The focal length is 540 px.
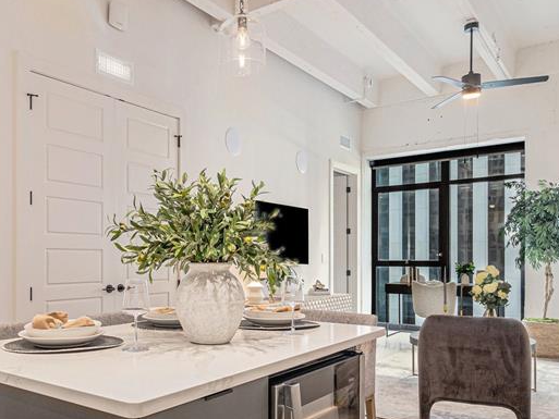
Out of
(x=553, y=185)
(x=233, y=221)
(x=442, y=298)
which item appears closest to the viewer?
(x=233, y=221)

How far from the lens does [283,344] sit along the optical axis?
5.27 feet

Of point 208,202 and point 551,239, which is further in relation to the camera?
point 551,239

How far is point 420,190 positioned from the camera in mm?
8396

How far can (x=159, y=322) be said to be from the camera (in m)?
1.93

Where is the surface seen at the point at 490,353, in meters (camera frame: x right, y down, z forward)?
(1.25, 0.87, 3.38)

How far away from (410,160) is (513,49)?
6.29 feet

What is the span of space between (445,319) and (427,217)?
4.97 m

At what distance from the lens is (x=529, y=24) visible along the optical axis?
6669 mm

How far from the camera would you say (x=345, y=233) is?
27.1 feet

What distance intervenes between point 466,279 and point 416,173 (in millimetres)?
2417

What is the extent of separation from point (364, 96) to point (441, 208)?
1982 mm

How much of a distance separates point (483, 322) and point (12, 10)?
11.4ft

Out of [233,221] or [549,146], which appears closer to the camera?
[233,221]

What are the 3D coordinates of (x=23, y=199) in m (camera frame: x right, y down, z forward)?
(-1.63, -0.06, 3.26)

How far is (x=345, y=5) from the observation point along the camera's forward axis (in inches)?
200

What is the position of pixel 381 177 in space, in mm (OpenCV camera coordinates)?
(1519, -458, 8649)

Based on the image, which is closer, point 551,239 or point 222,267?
point 222,267

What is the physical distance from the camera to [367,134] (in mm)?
8439

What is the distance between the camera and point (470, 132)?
7.71 metres

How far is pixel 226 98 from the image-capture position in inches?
210

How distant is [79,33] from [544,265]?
5890 mm

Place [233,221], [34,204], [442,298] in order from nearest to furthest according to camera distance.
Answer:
[233,221], [34,204], [442,298]
